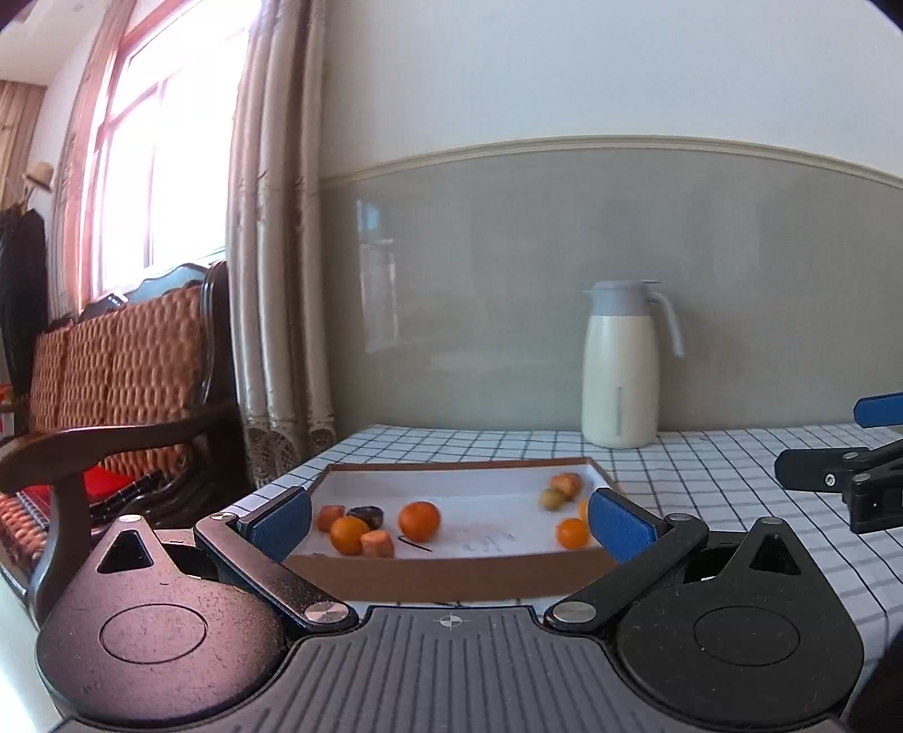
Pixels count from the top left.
[request] How far is it from the cream thermos jug located at (622,352) over to the orange fruit located at (418,520)? Write numbers in words.
[reply] forty-two centimetres
[request] Can the hand, opened 6 centimetres, get around the orange fruit located at (418,520)? Reply YES or NO.
[reply] YES
[request] In terms of distance to the camera, which is greater: the cream thermos jug or the orange fruit located at (418,520)?
[reply] the cream thermos jug
